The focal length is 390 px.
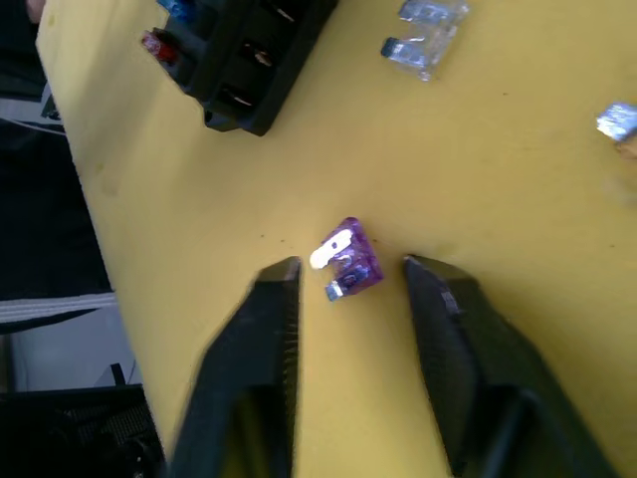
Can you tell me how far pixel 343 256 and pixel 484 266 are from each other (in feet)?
0.12

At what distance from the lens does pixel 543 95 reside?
0.262 ft

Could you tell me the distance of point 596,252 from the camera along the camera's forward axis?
2.79 inches

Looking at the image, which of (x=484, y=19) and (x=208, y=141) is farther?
(x=208, y=141)

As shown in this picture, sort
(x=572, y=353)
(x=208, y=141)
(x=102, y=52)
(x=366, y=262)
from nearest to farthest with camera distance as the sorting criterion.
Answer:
1. (x=572, y=353)
2. (x=366, y=262)
3. (x=208, y=141)
4. (x=102, y=52)

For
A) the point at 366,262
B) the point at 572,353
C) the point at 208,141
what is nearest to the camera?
the point at 572,353

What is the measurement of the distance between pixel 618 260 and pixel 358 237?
0.05 metres

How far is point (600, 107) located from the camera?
73mm

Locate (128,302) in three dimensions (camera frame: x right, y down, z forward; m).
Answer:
(-0.096, 0.035, 0.195)

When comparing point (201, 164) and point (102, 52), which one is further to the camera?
point (102, 52)

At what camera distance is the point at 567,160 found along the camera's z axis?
7.6 cm

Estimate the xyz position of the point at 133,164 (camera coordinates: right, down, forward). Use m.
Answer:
(-0.099, -0.037, 0.207)

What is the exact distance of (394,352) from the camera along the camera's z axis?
0.304 feet

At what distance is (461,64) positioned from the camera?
92mm

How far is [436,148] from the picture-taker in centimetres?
9.4

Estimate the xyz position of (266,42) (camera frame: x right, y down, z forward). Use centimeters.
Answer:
(-1.7, -5.9, 12.0)

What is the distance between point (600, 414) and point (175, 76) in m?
0.13

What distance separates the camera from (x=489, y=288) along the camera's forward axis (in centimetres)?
8.2

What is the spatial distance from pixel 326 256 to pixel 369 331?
0.02 meters

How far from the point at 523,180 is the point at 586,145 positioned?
1.3cm

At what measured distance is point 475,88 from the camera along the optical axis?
89 millimetres

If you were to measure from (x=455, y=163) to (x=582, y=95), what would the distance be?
0.03 meters

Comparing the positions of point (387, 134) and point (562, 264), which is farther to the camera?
point (387, 134)
